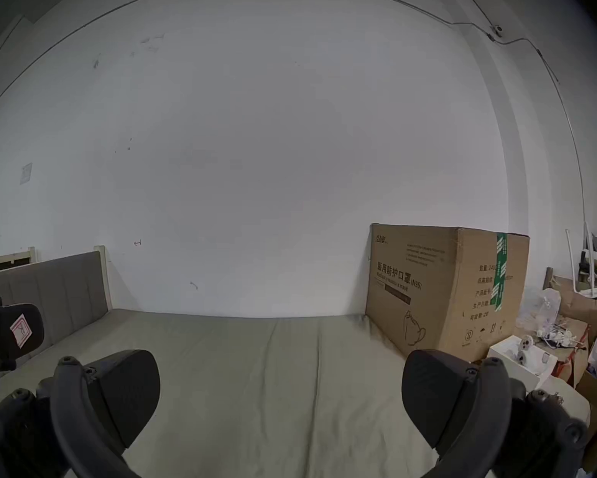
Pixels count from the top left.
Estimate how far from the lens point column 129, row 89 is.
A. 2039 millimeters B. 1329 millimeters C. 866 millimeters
C

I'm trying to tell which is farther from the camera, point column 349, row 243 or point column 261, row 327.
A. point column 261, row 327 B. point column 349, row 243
B

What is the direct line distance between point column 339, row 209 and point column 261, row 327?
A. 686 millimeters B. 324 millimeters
A

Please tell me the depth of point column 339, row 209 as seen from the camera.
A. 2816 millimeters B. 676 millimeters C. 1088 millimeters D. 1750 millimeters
C

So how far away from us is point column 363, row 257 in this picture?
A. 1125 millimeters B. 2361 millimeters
A

